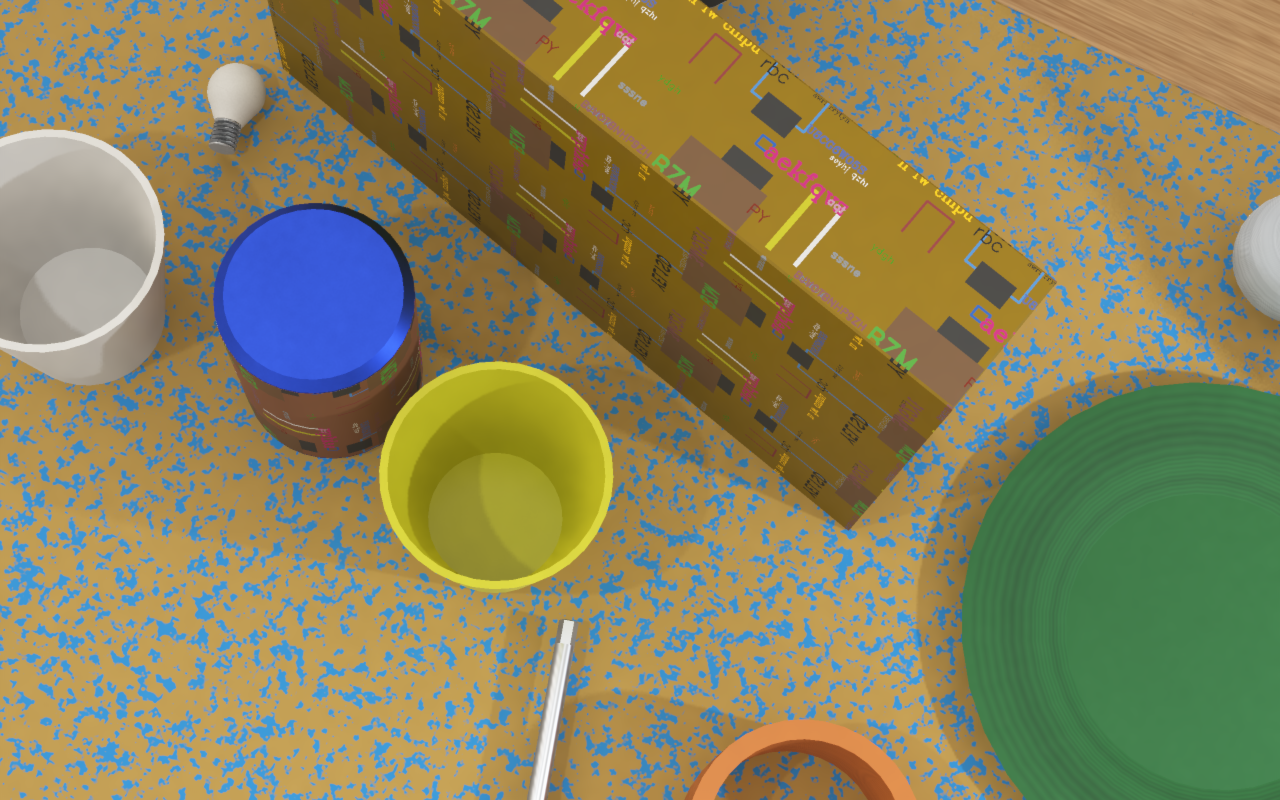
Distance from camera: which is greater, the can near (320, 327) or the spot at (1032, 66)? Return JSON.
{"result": "spot at (1032, 66)"}
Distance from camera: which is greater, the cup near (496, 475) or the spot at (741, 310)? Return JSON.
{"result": "cup near (496, 475)"}
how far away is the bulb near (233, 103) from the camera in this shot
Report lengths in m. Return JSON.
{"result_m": 0.863}
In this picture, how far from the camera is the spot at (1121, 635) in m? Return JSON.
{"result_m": 0.849}
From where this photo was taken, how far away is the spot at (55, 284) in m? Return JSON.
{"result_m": 0.854}
